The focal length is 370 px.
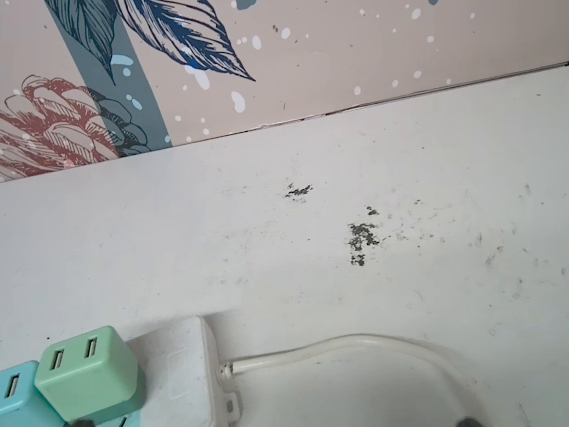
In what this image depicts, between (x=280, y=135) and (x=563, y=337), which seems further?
(x=280, y=135)

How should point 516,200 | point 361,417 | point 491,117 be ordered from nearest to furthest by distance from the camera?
point 361,417 < point 516,200 < point 491,117

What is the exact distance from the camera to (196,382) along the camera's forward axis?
0.22 metres

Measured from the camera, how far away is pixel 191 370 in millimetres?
224

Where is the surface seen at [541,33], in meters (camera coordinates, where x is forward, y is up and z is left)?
(0.470, 0.206, -0.316)

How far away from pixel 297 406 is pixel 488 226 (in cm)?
19.9

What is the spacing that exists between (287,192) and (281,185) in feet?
0.05

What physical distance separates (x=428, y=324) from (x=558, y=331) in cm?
7.5

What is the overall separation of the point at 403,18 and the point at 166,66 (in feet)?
1.00

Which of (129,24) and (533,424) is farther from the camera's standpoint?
(129,24)

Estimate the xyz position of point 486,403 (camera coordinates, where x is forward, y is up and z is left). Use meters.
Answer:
(0.208, -0.101, -0.114)

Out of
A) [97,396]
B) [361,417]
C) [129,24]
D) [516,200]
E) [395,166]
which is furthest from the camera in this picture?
[129,24]

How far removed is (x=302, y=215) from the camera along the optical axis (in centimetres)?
35.3

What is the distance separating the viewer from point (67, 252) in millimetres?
384

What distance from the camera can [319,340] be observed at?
25.6 centimetres

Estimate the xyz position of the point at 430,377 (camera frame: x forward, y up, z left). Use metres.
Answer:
(0.224, -0.094, -0.089)

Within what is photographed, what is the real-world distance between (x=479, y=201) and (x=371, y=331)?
0.15 m

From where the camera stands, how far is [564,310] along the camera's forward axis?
0.24 metres

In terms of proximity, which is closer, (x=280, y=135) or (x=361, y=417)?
(x=361, y=417)

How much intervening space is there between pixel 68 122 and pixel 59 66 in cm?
7.5

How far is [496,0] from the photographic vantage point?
17.70 inches

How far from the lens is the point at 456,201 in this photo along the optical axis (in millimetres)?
326

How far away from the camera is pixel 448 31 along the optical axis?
0.47 m
